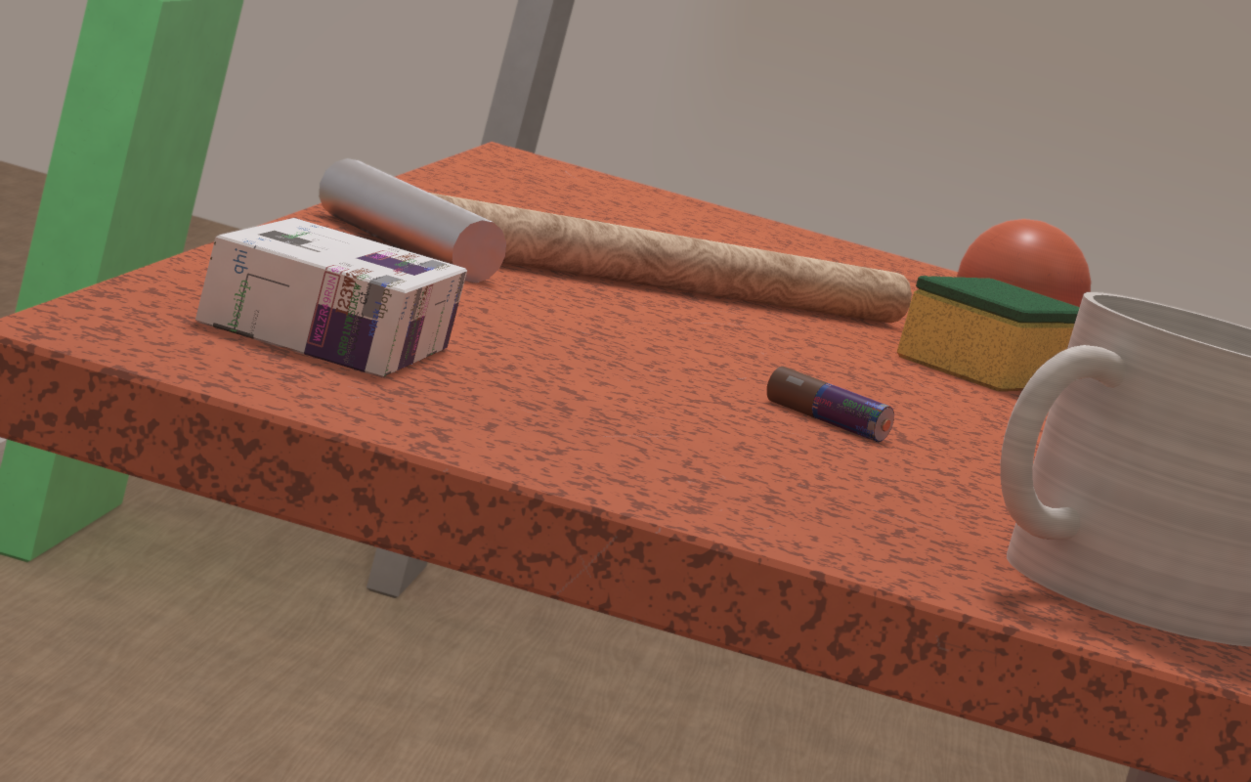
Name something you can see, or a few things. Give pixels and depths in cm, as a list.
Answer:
- box (330, 295): 96.7 cm
- hammer (599, 248): 131.2 cm

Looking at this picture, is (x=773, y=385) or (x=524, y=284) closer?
(x=773, y=385)

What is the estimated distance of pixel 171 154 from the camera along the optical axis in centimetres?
325.0

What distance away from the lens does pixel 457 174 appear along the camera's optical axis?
1.582 m

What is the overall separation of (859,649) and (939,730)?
8.704 ft

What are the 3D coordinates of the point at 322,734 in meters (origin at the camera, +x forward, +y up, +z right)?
(2.845, -0.333, -0.294)

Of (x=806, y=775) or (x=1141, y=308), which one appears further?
(x=806, y=775)

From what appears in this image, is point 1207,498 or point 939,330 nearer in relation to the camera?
point 1207,498

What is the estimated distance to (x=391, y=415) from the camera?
91.2 cm

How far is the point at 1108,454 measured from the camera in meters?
0.906

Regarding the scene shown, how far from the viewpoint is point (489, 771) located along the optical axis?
2869 mm

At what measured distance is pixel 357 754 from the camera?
2815 mm

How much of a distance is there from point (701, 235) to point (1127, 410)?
2.356ft

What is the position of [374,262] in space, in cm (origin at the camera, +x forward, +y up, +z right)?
(100.3, 4.4, -8.6)

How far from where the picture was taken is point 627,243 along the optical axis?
1322 millimetres

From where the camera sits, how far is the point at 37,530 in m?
3.140

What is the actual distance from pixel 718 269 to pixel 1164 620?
48.6 cm

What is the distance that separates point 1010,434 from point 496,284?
38.9 centimetres
